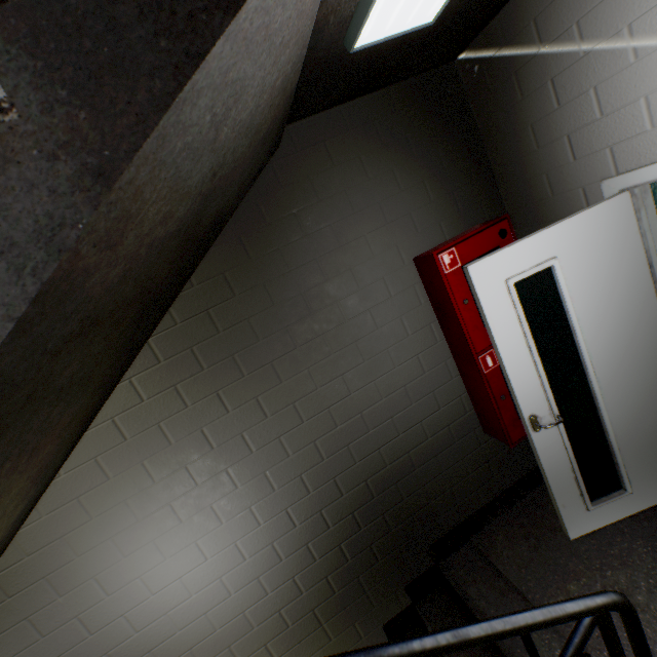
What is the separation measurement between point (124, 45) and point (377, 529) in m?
2.98

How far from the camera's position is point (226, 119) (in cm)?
98

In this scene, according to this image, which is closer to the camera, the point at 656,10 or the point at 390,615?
the point at 656,10

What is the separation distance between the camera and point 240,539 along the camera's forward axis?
229 cm

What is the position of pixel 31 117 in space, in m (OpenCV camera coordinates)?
(-0.54, -0.38, 0.60)

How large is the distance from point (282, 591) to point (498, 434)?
2.01 m

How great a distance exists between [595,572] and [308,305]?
2.50m

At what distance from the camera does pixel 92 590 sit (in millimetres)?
2066

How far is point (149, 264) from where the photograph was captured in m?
1.14

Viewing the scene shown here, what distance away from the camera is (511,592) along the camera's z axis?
2.17m

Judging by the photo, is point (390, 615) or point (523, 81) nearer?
point (523, 81)

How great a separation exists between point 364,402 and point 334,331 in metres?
0.60

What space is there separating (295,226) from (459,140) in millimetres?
1454

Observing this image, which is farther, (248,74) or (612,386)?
(612,386)

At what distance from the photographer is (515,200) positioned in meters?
2.54

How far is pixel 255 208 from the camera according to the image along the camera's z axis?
7.02 feet

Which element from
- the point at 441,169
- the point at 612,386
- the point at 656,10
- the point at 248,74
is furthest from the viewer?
the point at 441,169

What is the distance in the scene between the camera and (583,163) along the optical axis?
6.59ft

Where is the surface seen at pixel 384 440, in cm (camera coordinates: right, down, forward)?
(43, 87, 253)

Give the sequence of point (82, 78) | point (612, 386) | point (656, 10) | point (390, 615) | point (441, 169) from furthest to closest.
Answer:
point (390, 615) > point (441, 169) > point (612, 386) > point (656, 10) > point (82, 78)

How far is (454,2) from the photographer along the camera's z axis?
1.69 metres

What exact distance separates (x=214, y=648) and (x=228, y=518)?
94cm

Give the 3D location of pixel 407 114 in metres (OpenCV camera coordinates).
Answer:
(0.57, -1.54, 2.37)
